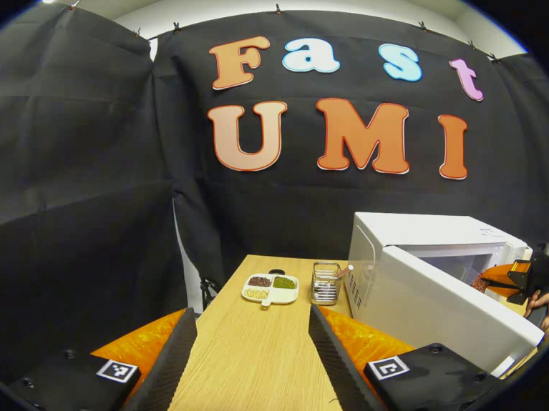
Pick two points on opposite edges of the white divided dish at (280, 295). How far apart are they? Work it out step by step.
Actual span ≈ 16.1 cm
Edges: (242, 291), (298, 291)
Span in pixels = 298 - 242 = 56 px
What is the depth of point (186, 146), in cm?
101.8
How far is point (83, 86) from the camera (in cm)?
53.6
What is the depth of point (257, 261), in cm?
87.5
